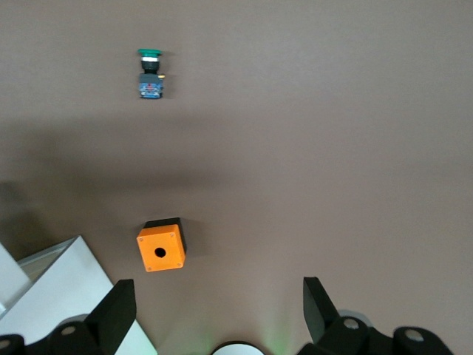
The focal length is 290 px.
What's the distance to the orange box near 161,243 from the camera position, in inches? 20.9
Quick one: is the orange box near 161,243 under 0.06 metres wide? Nope
